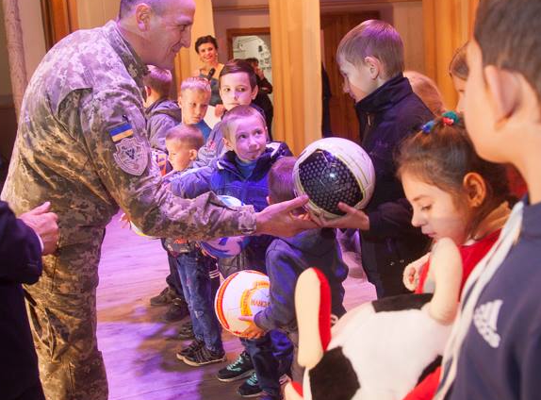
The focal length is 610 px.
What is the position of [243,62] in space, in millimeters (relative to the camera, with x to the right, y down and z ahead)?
(-178, -900, 3985)

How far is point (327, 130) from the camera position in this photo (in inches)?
288

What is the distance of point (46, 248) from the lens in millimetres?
1496

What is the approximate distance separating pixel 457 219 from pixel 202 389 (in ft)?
6.28

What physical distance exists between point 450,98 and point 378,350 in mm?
7939

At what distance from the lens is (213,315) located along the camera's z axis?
124 inches

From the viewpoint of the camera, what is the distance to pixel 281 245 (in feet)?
6.85

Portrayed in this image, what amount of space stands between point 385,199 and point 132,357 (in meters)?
1.85

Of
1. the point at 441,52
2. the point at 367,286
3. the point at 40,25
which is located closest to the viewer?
the point at 367,286

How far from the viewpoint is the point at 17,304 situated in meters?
1.40

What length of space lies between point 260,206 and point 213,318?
2.89ft

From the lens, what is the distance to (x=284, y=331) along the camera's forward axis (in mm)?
2325

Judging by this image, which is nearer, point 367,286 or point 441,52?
point 367,286

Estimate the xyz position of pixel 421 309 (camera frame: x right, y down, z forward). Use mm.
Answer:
(256, 186, 1056)

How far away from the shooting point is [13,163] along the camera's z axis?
1922 millimetres

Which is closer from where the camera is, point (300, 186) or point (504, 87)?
point (504, 87)

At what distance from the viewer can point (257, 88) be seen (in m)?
4.21

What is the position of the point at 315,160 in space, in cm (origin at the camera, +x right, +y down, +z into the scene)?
(14, -12, 193)

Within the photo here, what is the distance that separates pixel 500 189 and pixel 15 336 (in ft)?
3.72

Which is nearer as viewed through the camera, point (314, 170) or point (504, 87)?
point (504, 87)

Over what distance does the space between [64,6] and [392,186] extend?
19.7 ft

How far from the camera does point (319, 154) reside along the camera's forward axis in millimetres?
1933

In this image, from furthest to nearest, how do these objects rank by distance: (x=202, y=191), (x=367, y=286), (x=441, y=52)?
1. (x=441, y=52)
2. (x=367, y=286)
3. (x=202, y=191)
